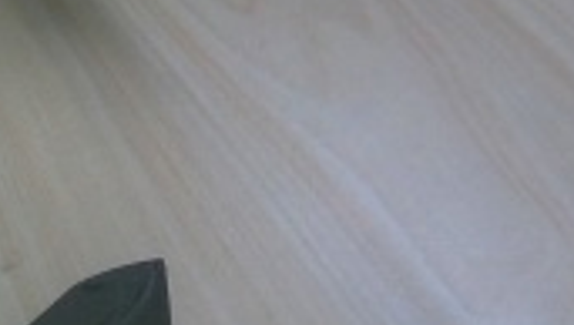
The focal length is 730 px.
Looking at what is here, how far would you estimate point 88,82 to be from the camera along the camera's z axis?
0.218 m

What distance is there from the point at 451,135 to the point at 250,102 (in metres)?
0.055

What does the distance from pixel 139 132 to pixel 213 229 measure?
0.040 meters

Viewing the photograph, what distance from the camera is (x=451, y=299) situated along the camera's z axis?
152mm

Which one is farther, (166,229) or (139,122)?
(139,122)

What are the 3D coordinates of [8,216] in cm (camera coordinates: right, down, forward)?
(-7.0, 1.4, 19.5)

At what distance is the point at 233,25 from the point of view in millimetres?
218

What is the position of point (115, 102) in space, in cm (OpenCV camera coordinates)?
(-4.6, -1.6, 21.1)

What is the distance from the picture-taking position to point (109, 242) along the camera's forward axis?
0.600ft

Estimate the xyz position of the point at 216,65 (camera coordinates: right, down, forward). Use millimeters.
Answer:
(-18, -26, 210)

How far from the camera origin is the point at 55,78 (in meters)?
0.222

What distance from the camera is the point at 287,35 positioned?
0.690 feet

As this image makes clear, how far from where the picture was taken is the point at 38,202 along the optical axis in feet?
0.643

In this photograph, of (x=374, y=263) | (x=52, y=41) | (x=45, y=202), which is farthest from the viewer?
(x=52, y=41)

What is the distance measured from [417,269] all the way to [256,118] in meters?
0.062

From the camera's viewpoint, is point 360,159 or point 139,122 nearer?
point 360,159

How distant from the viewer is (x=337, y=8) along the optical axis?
8.36 inches

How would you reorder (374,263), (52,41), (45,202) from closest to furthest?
(374,263), (45,202), (52,41)

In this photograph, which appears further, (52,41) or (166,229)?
(52,41)

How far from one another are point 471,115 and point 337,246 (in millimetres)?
48

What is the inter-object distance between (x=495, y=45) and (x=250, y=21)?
2.76 inches

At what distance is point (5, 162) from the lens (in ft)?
0.678
